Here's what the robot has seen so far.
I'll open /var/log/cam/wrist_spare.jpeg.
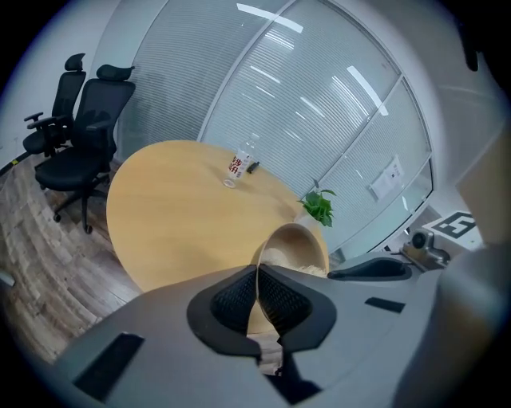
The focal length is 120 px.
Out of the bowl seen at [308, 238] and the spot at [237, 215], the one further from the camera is the spot at [237, 215].
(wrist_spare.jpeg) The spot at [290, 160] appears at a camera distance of 94.1 centimetres.
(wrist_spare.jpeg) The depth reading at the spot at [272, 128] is 82.1 centimetres.
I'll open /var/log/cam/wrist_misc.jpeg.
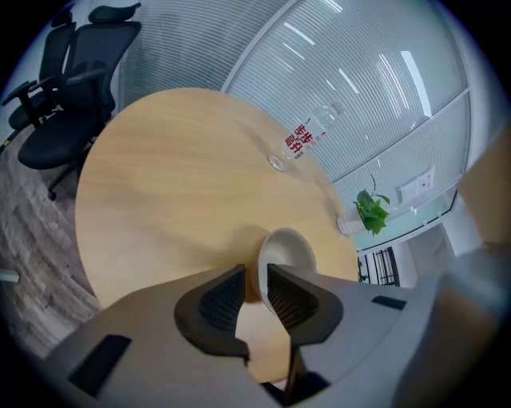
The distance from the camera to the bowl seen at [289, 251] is 16.5 centimetres.
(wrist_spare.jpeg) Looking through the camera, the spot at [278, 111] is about 74.9 centimetres away.
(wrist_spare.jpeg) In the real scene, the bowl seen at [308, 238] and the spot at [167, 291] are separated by 15.6 centimetres, point to point.
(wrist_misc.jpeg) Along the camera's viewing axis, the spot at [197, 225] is 14.6 centimetres out.
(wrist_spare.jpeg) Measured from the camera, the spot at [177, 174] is 37.5 centimetres away.
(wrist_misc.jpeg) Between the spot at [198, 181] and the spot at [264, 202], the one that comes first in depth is the spot at [198, 181].
